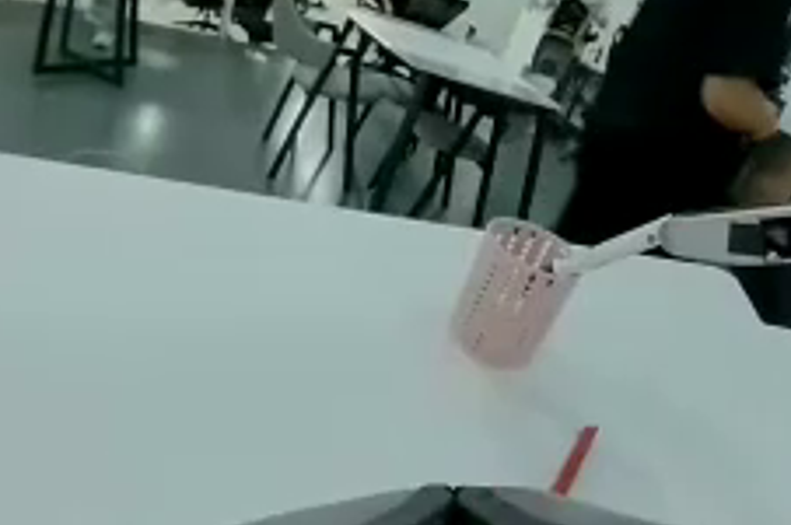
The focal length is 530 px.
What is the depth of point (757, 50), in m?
0.896
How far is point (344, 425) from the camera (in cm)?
33.2
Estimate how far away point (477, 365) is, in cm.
43.4
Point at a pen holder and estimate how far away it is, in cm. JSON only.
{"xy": [509, 302], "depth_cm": 42.2}
